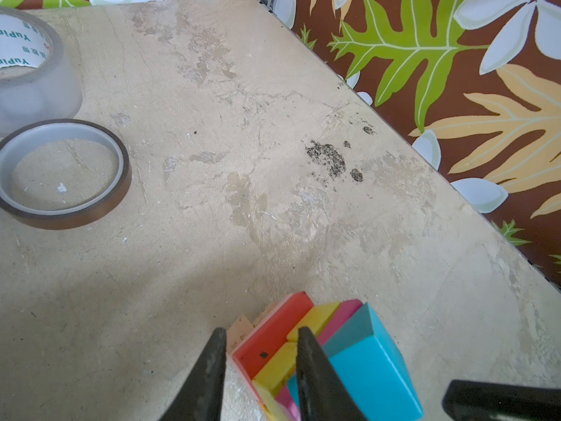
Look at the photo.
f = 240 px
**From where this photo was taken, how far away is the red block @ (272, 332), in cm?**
14.9

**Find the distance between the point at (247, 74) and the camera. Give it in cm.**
33.0

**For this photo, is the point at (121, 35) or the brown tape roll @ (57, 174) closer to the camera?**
brown tape roll @ (57, 174)

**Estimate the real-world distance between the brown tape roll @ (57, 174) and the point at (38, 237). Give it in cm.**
5.2

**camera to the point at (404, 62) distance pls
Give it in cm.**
41.0

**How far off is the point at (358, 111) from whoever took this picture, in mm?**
382

